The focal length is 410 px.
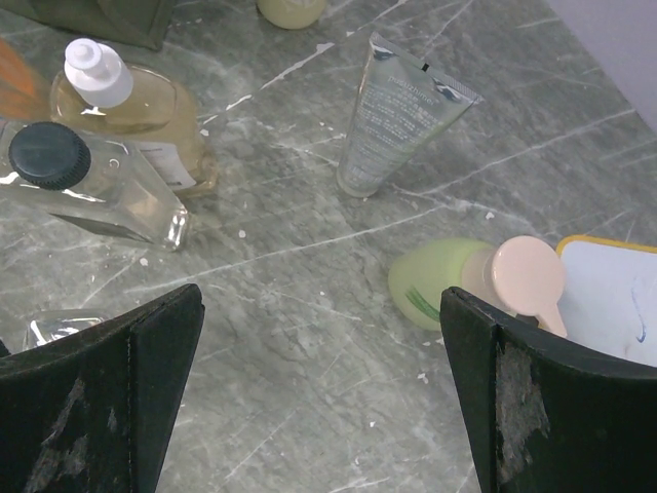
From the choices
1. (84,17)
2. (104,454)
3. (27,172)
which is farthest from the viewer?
(84,17)

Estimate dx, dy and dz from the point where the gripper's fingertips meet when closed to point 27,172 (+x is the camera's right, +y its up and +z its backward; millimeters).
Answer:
(-158, 54, -59)

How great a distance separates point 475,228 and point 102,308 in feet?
1.25

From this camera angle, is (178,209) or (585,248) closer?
(178,209)

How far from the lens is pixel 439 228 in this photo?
1.423 ft

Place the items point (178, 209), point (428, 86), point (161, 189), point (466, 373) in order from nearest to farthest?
1. point (466, 373)
2. point (428, 86)
3. point (161, 189)
4. point (178, 209)

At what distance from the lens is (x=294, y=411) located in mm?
378

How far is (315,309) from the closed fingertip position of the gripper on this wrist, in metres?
0.25

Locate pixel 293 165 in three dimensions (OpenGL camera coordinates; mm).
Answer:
(-45, 81, -420)

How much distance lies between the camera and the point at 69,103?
0.24 metres

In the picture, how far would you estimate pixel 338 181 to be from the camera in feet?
1.35

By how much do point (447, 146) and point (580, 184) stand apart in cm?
16.9

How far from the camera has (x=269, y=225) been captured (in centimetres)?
40.5

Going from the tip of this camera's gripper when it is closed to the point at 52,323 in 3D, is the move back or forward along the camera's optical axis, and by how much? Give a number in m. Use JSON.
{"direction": "forward", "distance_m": 0.063}

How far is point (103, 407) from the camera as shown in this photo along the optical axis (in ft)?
0.27

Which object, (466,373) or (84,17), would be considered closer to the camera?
(466,373)

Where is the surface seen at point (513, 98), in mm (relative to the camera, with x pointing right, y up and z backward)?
(211, 173, -477)

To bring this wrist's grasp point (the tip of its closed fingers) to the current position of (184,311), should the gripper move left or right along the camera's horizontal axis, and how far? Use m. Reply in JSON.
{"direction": "left", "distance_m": 0.046}

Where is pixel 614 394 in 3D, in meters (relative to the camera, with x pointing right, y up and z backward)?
(0.042, -0.023, -0.060)

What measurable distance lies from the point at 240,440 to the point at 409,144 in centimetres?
29.8

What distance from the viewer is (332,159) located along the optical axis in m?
0.43

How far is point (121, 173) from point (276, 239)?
0.609ft

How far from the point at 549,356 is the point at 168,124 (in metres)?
0.26

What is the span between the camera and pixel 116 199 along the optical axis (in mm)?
233

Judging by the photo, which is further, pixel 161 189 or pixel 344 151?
pixel 344 151

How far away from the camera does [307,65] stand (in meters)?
0.44

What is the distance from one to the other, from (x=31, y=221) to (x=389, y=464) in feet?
1.34
